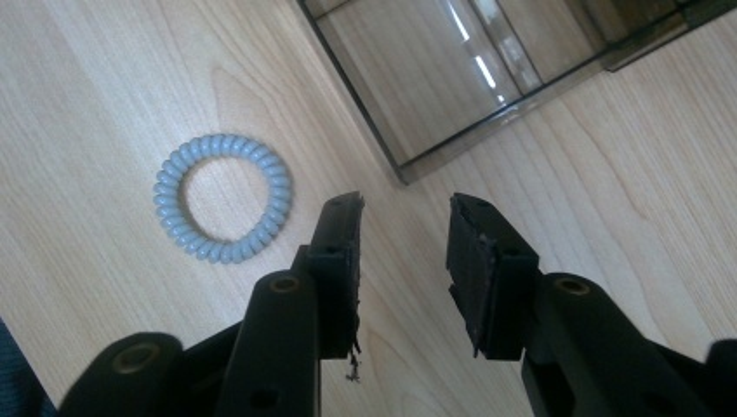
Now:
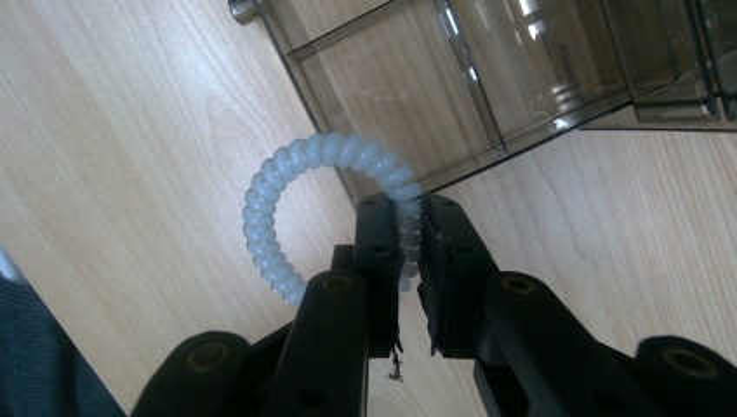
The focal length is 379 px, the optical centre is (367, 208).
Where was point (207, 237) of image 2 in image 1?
[210, 225]
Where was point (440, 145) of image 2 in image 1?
[466, 101]
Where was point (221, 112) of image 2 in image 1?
[227, 82]
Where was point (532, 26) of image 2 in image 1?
out of view
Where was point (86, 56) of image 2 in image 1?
[83, 34]
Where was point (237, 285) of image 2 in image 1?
[245, 283]
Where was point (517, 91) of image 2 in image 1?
[538, 40]
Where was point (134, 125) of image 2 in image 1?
[131, 103]
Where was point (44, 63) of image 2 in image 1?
[37, 43]
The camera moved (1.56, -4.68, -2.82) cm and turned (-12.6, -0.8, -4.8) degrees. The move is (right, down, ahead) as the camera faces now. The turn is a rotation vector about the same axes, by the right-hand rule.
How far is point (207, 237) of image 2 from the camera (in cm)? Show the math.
In image 1: (210, 225)
Lens distortion: small
Without the rotation = (210, 225) rotated by (12.6, 0.8, 4.8) degrees = (216, 128)
Shift in y = 128 − 237 = -109 px
Pixels from centre = 128 − 208 = -80 px
Depth = (focal length × move down − pixels from centre × move ahead) ÷ shift = (379 × (-4.68) − (-80) × (-2.82)) ÷ (-109) = (-1773.72 − 225.6) ÷ (-109) = -1999.32 ÷ (-109) = 18.3 cm
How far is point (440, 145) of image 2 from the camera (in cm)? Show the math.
In image 1: (466, 101)
Lens distortion: small
Without the rotation = (466, 101) rotated by (12.6, 0.8, 4.8) degrees = (494, 13)
Shift in y = 13 − 145 = -132 px
Pixels from centre = 13 − 208 = -195 px
Depth = (focal length × move down − pixels from centre × move ahead) ÷ shift = (379 × (-4.68) − (-195) × (-2.82)) ÷ (-132) = (-1773.72 − 549.9) ÷ (-132) = -2323.62 ÷ (-132) = 17.6 cm
